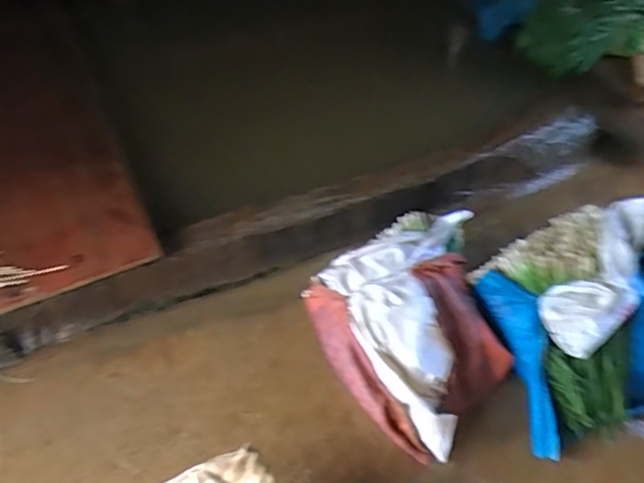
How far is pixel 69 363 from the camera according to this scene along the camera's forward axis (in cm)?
166.9

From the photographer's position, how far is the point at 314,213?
6.131 feet

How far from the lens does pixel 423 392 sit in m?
1.398

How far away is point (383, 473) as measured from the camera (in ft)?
4.678

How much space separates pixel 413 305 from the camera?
1.409m

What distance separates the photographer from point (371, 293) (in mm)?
1486

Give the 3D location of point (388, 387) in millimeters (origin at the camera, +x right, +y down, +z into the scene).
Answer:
(179, 391, 1424)

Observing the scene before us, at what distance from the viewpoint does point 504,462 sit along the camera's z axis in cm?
142.4

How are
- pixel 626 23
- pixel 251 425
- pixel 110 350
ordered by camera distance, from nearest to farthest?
pixel 251 425 < pixel 110 350 < pixel 626 23

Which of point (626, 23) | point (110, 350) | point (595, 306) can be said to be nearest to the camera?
point (595, 306)

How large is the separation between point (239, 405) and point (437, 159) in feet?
3.826

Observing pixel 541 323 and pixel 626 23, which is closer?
pixel 541 323

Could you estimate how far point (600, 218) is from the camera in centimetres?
153.4

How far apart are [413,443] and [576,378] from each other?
18.39 inches

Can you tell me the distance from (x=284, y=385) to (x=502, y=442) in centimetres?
64.1

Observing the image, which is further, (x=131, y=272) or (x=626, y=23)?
(x=626, y=23)

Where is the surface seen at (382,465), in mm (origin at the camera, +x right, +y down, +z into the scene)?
(165, 609, 1429)

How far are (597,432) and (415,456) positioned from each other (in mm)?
530

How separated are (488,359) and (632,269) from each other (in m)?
0.451

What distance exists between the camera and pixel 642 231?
144.7 centimetres

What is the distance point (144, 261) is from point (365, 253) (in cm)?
66.6

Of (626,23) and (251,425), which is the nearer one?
(251,425)

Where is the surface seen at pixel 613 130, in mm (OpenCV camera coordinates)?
(1198, -456, 2213)
